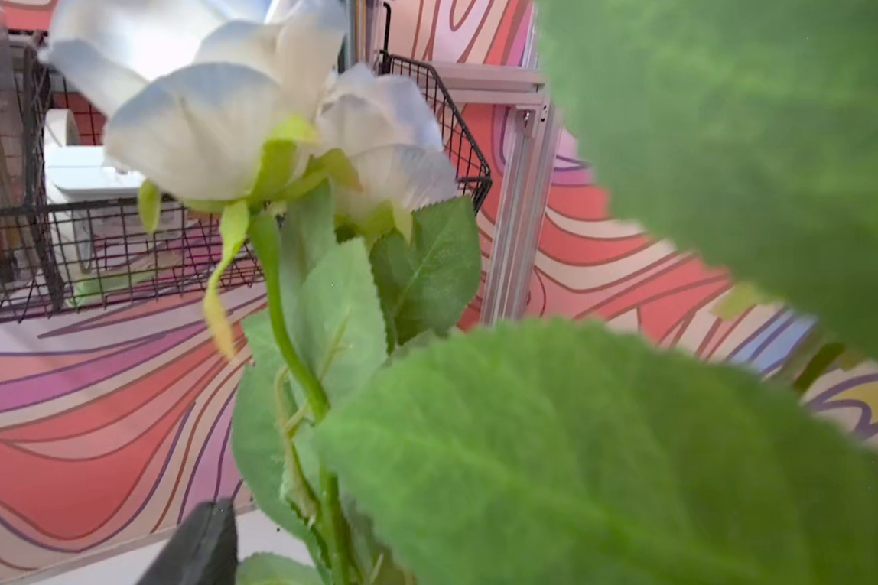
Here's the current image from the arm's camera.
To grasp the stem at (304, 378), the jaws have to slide left.
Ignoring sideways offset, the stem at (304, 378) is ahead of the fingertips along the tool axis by 6 centimetres.
